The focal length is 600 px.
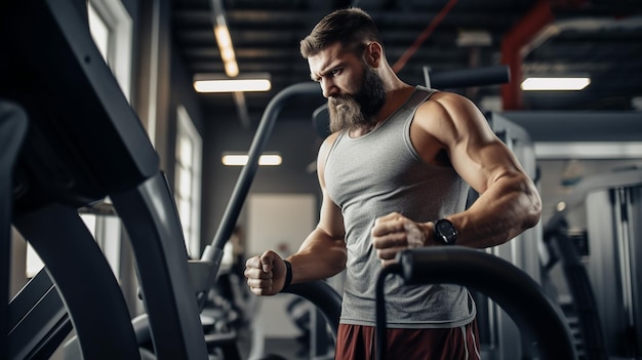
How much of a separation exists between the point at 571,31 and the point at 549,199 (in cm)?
229

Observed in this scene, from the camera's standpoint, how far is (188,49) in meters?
7.64

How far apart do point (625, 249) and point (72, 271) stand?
3124 millimetres

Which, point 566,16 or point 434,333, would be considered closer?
point 434,333

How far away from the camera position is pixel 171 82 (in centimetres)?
643

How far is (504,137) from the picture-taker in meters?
2.79

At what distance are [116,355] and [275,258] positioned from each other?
394 mm

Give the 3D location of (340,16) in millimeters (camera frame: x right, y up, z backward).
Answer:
(47, 385, -1429)

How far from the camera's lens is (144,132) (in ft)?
2.86

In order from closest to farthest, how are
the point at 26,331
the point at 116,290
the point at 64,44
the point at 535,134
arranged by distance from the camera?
the point at 64,44, the point at 116,290, the point at 26,331, the point at 535,134

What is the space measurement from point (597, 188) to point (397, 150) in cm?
250

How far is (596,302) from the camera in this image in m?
3.29

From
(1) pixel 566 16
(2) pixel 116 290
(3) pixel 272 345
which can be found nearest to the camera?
(2) pixel 116 290

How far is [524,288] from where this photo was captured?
0.76 m

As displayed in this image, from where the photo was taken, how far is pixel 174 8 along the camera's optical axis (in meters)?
6.43

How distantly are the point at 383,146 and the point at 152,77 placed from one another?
368 centimetres

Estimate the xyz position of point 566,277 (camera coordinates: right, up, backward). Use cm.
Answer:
(131, -52, -323)

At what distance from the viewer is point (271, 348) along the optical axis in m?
7.80

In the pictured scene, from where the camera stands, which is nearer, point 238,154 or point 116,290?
point 116,290

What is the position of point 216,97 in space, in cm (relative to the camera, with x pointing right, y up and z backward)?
(-165, 130, -957)

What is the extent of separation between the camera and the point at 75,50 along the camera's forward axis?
0.74 m

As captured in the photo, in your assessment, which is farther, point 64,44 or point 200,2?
point 200,2

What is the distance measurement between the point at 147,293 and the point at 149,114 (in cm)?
384
